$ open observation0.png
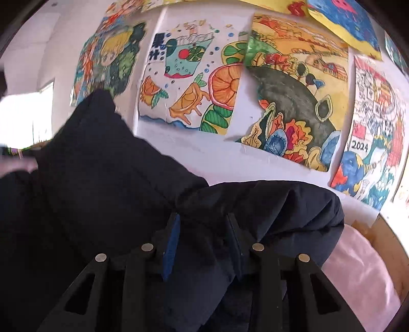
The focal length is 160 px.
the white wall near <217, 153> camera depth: 37 centimetres
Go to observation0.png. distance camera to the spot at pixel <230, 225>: 10 centimetres
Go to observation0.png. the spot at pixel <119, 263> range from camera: 6 centimetres
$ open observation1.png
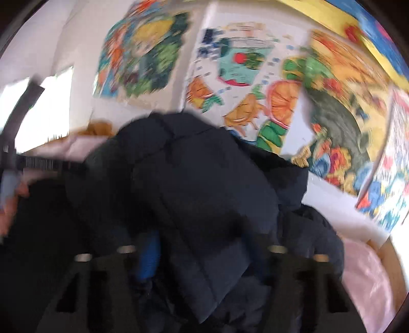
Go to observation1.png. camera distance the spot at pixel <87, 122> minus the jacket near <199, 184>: 51 centimetres
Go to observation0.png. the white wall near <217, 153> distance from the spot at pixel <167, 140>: 14 centimetres
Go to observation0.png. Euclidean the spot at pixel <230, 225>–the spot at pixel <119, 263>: 7 centimetres
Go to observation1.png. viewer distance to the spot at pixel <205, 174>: 13 centimetres
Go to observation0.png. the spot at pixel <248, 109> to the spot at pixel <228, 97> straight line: 5 centimetres
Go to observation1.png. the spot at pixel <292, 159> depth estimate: 32 centimetres
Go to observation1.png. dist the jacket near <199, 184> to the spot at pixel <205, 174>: 1 centimetre
